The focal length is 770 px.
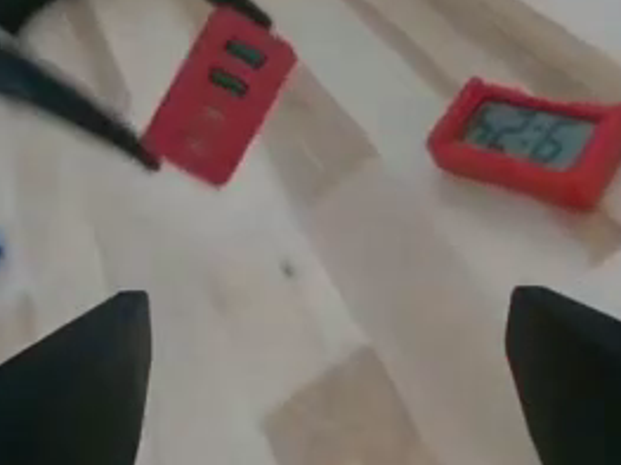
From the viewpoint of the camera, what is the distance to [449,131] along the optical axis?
28.5 cm

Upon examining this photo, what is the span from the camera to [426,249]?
0.28 metres

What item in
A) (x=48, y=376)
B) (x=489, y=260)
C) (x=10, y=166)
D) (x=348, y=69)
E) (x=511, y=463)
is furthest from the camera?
(x=10, y=166)

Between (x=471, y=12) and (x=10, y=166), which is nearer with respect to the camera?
(x=471, y=12)

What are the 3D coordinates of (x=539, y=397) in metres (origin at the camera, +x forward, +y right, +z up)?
(0.100, 0.029, -0.021)

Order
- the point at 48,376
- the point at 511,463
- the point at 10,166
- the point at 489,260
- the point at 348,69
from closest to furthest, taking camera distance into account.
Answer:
the point at 48,376, the point at 511,463, the point at 489,260, the point at 348,69, the point at 10,166

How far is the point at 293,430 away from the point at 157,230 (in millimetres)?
137

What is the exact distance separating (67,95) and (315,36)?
20.3cm

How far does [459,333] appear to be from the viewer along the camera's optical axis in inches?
9.87

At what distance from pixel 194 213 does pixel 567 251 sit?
172 millimetres

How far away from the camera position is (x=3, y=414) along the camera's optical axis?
6.7 cm

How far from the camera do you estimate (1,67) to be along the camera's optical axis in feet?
0.67

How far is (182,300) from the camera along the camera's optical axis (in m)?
0.32

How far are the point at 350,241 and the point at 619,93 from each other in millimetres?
110

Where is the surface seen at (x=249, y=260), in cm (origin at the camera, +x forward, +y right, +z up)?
(31.7, -2.6, -1.1)

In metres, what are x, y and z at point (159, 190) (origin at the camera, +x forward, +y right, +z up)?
(0.376, -0.075, 0.021)

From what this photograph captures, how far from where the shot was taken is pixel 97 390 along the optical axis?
0.265ft

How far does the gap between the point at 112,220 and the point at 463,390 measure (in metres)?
0.21

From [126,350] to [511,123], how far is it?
0.21 meters

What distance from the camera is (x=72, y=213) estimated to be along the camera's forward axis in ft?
1.33

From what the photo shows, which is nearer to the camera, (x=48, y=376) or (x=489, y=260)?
(x=48, y=376)

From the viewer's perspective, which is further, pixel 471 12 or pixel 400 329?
pixel 471 12

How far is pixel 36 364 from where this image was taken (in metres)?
0.08
